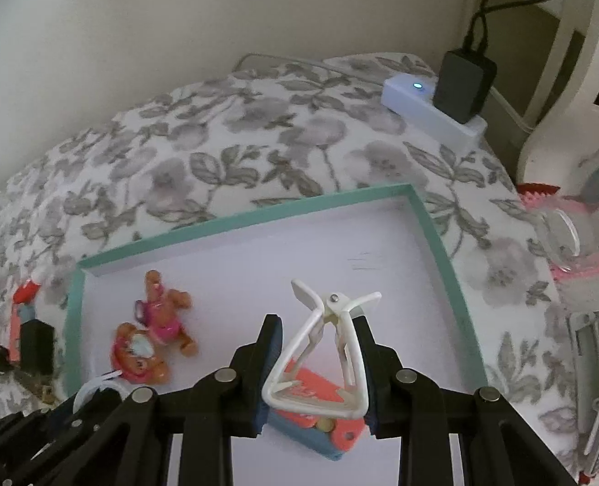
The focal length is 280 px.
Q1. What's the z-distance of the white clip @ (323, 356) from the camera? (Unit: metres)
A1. 0.170m

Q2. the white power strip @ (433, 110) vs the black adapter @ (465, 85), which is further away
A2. the white power strip

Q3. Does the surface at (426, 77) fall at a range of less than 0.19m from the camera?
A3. nope

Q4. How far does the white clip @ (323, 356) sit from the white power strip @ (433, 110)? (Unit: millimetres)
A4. 245mm

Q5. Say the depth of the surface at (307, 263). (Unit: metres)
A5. 0.202m

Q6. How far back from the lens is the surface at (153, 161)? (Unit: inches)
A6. 11.1in

